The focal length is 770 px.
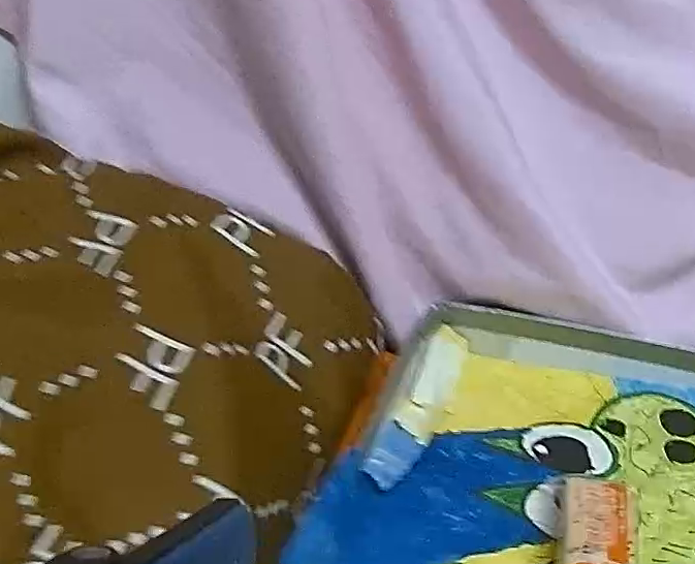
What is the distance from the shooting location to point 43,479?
27.9 centimetres

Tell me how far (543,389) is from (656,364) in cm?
7.1

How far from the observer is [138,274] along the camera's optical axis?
340mm

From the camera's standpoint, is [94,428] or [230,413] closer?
[94,428]

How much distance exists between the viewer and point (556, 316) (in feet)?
1.452

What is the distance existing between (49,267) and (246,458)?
12.6 cm

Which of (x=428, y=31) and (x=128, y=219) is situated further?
(x=428, y=31)

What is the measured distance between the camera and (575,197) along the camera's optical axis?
433 mm

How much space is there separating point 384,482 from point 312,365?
0.217 feet

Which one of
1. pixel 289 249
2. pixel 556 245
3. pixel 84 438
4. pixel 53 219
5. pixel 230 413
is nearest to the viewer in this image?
pixel 84 438

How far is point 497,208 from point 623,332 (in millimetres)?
106

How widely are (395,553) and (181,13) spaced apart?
0.317 meters

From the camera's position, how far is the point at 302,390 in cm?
35.8

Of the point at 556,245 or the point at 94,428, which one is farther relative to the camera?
the point at 556,245

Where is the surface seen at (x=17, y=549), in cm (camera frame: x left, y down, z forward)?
(13.0, 9.7, 26.1)

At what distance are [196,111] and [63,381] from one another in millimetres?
198

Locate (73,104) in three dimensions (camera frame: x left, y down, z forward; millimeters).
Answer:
(168, -106, 435)

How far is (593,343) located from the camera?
43.8cm

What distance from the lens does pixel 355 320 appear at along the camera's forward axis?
0.402 meters

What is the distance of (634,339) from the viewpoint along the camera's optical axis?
1.402 feet

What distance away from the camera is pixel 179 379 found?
1.038ft

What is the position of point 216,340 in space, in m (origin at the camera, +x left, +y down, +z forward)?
(0.059, 0.025, 0.336)

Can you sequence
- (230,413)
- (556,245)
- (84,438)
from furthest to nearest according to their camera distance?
(556,245)
(230,413)
(84,438)
